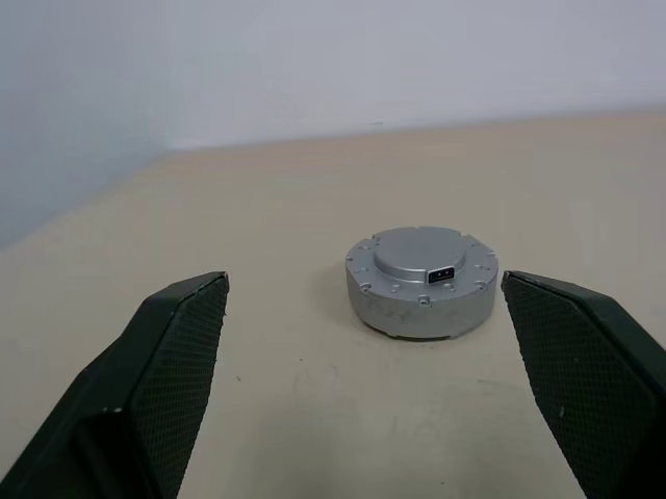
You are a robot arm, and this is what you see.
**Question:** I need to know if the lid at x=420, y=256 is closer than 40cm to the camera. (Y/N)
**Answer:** Y

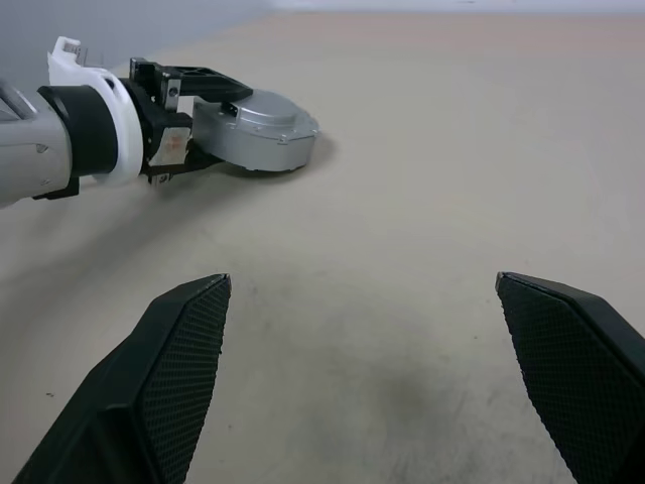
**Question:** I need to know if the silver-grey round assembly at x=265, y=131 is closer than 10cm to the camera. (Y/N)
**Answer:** N

